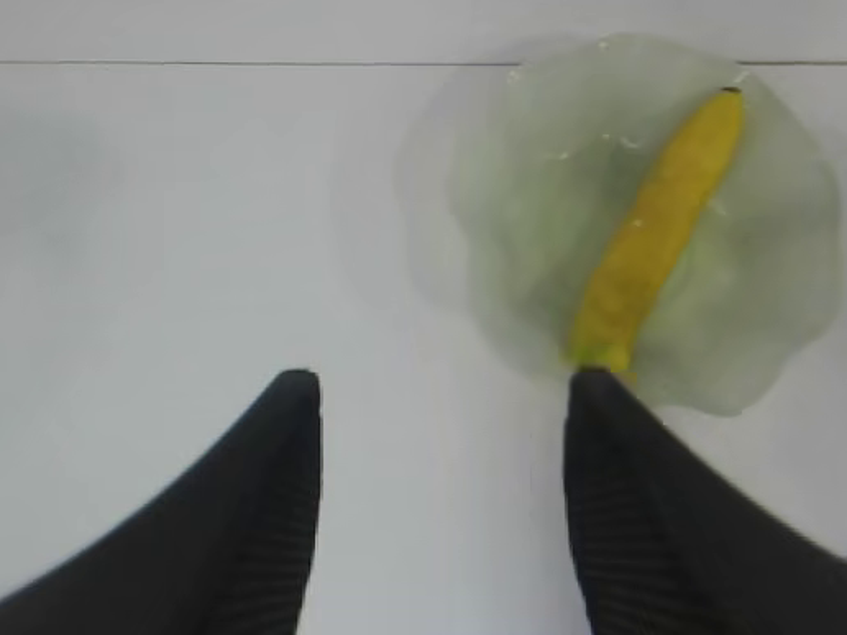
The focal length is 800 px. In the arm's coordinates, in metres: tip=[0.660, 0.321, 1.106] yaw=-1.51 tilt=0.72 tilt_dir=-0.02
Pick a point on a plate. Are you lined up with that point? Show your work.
Plate: at (526, 176)
Where the gripper would land, going straight down: (389, 491)
Error right in the picture ≈ 0.077 m
Error up in the picture ≈ 0.179 m
Picture right, in the arm's axes = (cos(yaw), sin(yaw)) = (cos(-1.51), sin(-1.51)) = (0.061, -0.998)
Picture up, in the arm's axes = (-sin(yaw), cos(yaw)) = (0.998, 0.061)
Move = error right × picture right + error up × picture up = 0.077 × (0.061, -0.998) + 0.179 × (0.998, 0.061) = (0.183, -0.066) m
Goal = tip + move = (0.660, 0.321) + (0.183, -0.066) = (0.843, 0.255) m
Length of the move = √(0.183² + (-0.066)²) = 0.195 m
Lined up (within 0.02 m)? 0.195 ≥ 0.02, so no
